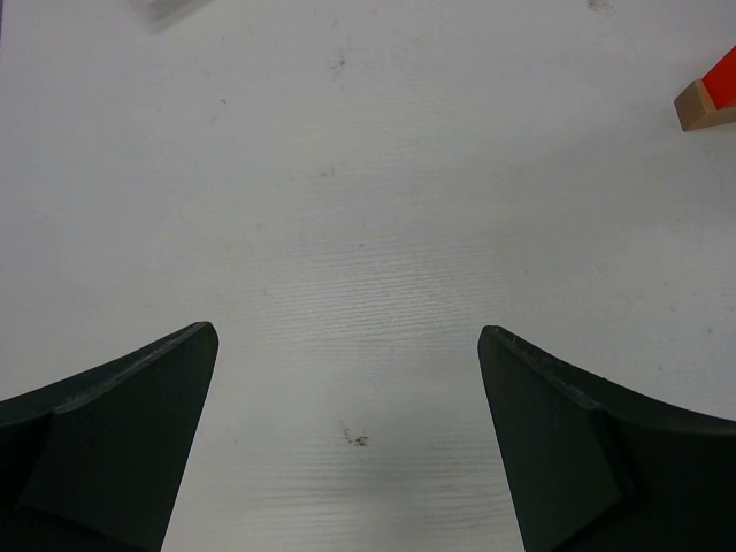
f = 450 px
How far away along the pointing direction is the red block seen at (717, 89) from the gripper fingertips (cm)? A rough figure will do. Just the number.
19
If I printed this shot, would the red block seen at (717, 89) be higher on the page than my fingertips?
yes
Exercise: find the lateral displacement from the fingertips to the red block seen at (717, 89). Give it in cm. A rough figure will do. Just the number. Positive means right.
23
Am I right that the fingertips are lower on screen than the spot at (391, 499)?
no
